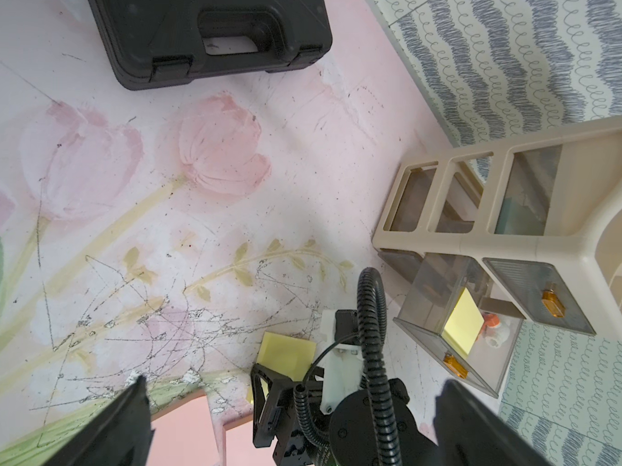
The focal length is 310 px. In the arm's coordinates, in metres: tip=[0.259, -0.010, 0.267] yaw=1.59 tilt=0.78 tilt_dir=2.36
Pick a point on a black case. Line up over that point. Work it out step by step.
Black case: at (161, 4)
Going straight down, the gripper lands at: (145, 291)
Offset right in the picture: about -0.003 m
Offset up in the picture: about 0.226 m
Picture right, in the arm's axes = (cos(yaw), sin(yaw)) = (cos(1.59), sin(1.59)) = (-0.019, 1.000)
Picture up, in the arm's axes = (-sin(yaw), cos(yaw)) = (-1.000, -0.019)
Move = offset right * picture right + offset up * picture up = -0.003 * (-0.019, 1.000) + 0.226 * (-1.000, -0.019) = (-0.226, -0.007) m
New position = tip + move = (0.259, -0.010) + (-0.226, -0.007) = (0.033, -0.017) m
Distance to move = sqrt((-0.226)^2 + (-0.007)^2) = 0.226 m
Already lined up (within 0.02 m)? 0.226 >= 0.02, so no
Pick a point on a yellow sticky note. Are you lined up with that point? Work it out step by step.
Yellow sticky note: at (462, 327)
Going straight down, the gripper lands at: (145, 291)
Offset right in the picture: about 0.380 m
Offset up in the picture: about -0.067 m
Picture right, in the arm's axes = (cos(yaw), sin(yaw)) = (cos(1.59), sin(1.59)) = (-0.019, 1.000)
Picture up, in the arm's axes = (-sin(yaw), cos(yaw)) = (-1.000, -0.019)
Move = offset right * picture right + offset up * picture up = 0.380 * (-0.019, 1.000) + (-0.067) * (-1.000, -0.019) = (0.060, 0.381) m
New position = tip + move = (0.259, -0.010) + (0.060, 0.381) = (0.319, 0.371) m
Distance to move = sqrt(0.060^2 + 0.381^2) = 0.386 m
Lined up (within 0.02 m)? 0.386 >= 0.02, so no
